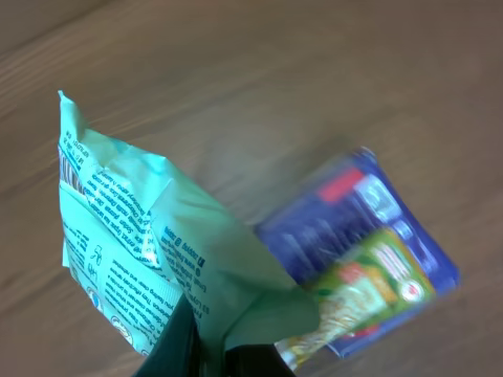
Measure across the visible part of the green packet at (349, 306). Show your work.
True span ≈ 4.5 cm
Edges: (329, 268), (360, 327)
Span in the image = √((360 - 329)² + (327 - 268)²) = 67 px
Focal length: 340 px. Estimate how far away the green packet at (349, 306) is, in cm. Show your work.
Distance = focal length × true span / span in the image = 340 × 4.5 / 67 = 22.8 cm
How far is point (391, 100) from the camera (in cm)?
34.8
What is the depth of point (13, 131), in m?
0.390
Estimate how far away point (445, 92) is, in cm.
34.3
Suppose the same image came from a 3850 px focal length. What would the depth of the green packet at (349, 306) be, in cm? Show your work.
Distance = focal length × true span / span in the image = 3850 × 4.5 / 67 = 258.6 cm
